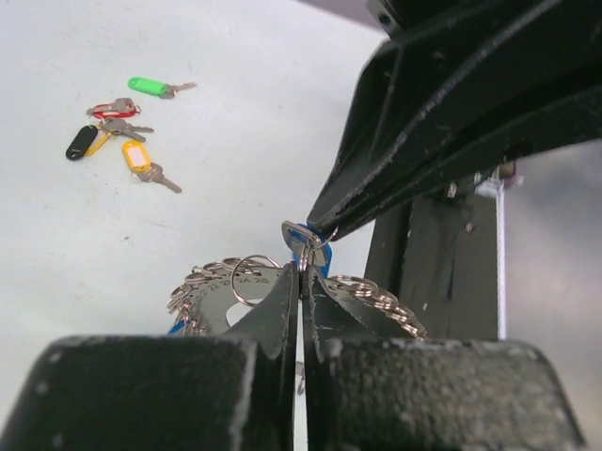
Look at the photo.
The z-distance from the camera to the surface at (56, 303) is 12.9 in.
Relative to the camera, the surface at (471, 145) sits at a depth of 4.9 in.
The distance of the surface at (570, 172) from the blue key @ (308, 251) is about 23.7 in.
